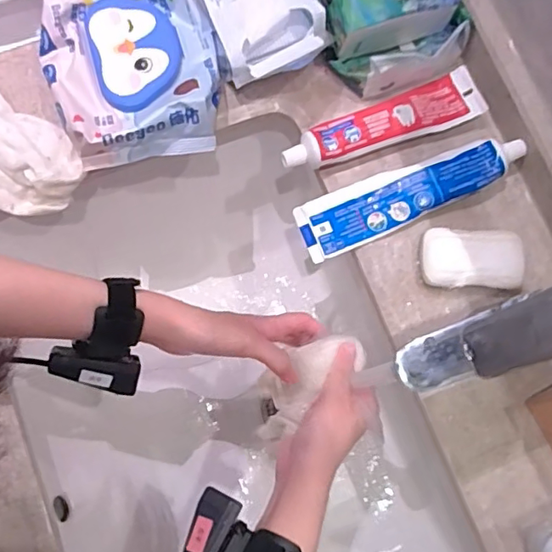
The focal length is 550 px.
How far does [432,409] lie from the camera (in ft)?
1.484

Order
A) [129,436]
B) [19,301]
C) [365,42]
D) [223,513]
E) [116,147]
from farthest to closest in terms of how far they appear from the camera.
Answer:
[129,436]
[365,42]
[116,147]
[223,513]
[19,301]

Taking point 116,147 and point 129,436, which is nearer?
point 116,147

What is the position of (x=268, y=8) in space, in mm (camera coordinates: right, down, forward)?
(-7, -217, 456)

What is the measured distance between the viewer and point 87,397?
1.767 ft

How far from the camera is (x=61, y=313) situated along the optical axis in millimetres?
362

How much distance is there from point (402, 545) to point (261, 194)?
39.6 centimetres

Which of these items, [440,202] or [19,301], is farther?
[440,202]

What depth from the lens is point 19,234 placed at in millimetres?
524

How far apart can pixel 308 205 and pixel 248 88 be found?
4.86 inches

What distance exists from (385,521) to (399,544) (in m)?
0.026

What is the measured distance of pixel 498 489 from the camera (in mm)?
439

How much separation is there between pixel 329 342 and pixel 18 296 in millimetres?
242

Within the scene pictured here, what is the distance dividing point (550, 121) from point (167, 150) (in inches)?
12.30

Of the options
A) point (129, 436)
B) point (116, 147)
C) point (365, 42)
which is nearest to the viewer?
point (116, 147)

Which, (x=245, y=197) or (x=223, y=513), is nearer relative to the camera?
(x=223, y=513)

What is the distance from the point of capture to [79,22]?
465mm

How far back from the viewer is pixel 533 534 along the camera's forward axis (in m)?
0.432

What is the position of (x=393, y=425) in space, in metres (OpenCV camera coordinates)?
(0.130, 0.168, 0.617)

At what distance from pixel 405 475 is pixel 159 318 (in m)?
0.355

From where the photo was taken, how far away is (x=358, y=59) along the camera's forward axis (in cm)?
50.6

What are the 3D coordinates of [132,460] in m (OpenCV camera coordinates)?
(-0.149, 0.190, 0.545)

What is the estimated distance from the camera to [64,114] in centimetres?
43.7
